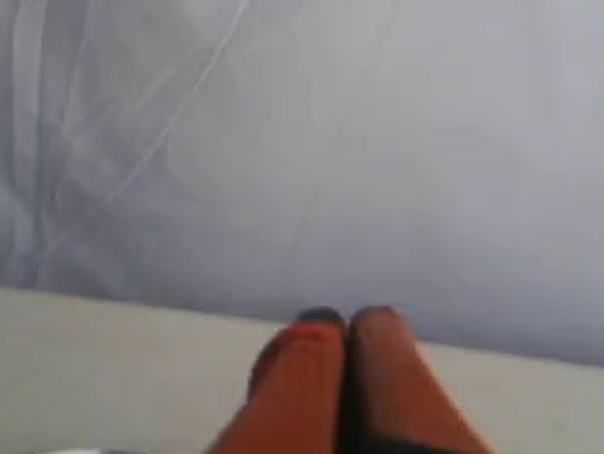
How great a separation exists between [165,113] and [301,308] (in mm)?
286

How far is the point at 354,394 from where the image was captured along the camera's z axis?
0.098 metres

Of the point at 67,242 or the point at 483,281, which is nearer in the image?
the point at 67,242

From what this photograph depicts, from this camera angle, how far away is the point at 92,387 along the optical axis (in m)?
0.694

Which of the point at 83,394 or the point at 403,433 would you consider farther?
the point at 83,394

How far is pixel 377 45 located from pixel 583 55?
0.210 meters

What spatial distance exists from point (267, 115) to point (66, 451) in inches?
13.92

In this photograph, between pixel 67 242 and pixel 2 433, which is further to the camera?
pixel 67 242

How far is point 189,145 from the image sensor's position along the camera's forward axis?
2.738 ft

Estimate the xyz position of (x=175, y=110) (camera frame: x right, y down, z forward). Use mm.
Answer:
(-118, -109, 809)

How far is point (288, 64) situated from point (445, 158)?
20.1cm

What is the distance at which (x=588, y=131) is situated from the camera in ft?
2.917

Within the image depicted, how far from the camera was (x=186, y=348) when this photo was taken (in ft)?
2.533

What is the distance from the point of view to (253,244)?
35.99 inches

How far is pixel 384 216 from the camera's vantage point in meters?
0.921

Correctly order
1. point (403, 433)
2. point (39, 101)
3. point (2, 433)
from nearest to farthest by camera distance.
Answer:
point (403, 433) → point (2, 433) → point (39, 101)

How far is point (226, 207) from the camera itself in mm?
883

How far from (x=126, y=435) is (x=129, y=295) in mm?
272

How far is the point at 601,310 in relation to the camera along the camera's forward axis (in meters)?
1.041

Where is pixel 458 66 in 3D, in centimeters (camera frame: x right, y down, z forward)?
(15.1, -15.5, 82.3)

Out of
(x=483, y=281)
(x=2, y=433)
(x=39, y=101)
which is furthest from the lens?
(x=483, y=281)

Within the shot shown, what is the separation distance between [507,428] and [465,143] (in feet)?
0.909

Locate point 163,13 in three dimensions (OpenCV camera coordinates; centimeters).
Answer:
(-12.1, -18.6, 75.1)
